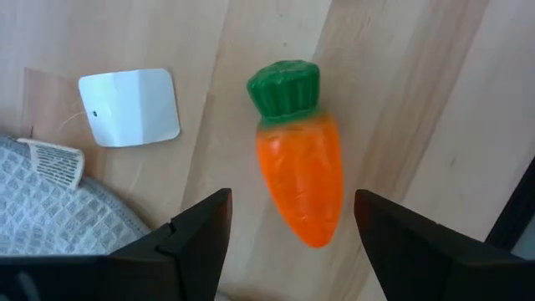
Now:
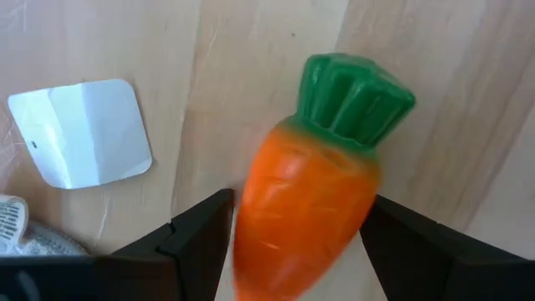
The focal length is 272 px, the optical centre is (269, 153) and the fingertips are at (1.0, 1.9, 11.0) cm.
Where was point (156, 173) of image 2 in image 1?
[182, 139]
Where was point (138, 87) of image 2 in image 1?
[174, 75]
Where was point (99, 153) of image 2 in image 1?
[143, 121]
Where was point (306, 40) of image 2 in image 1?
[294, 48]
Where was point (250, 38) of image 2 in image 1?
[255, 45]
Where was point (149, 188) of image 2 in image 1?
[175, 150]
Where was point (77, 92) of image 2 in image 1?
[132, 76]
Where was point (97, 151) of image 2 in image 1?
[142, 119]
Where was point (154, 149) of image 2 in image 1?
[182, 121]
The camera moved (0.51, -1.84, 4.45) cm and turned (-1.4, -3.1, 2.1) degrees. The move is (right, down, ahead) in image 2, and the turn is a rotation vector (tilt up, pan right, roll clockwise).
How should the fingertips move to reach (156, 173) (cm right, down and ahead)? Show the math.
Same point in image 1: (182, 139)
Lens distortion: small
Without the rotation = (182, 139) rotated by (1.4, 3.1, -2.1) degrees = (197, 135)
Disparity in x = 197 - 156 = 41 px
Pixels from centre = 197 - 269 = -72 px
Depth = (focal length · move right - pixels from centre · move ahead) / disparity = (272 · 0.51 - (-72) · 4.45) / 41 = (138.72 - (-320.4)) / 41 = 459.12 / 41 = 11.2 cm
Right of the camera = (x - centre x) · depth / focal length = (156 - 269) · 11.2 / 272 = -4.7 cm
Down from the camera = (y - centre y) · depth / focal length = (173 - 153) · 11.2 / 272 = 0.8 cm
Offset = (right, down, depth) - fingertips = (-4.7, 0.8, 11.2) - (1.0, 1.9, 11.0) = (-5.7, -1.1, 0.2) cm
Is that point where the fingertips would close? no
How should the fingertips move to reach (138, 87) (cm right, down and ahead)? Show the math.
Same point in image 1: (174, 75)
Lens distortion: small
Without the rotation = (174, 75) rotated by (1.4, 3.1, -2.1) degrees = (187, 72)
Disparity in x = 187 - 138 = 49 px
Pixels from centre = 187 - 269 = -82 px
Depth = (focal length · move right - pixels from centre · move ahead) / disparity = (272 · 0.51 - (-82) · 4.45) / 49 = (138.72 - (-364.9)) / 49 = 503.62 / 49 = 10.3 cm
Right of the camera = (x - centre x) · depth / focal length = (138 - 269) · 10.3 / 272 = -5.0 cm
Down from the camera = (y - centre y) · depth / focal length = (87 - 153) · 10.3 / 272 = -2.5 cm
Offset = (right, down, depth) - fingertips = (-5.0, -2.5, 10.3) - (1.0, 1.9, 11.0) = (-6.0, -4.4, -0.7) cm
Is that point where the fingertips would close? no
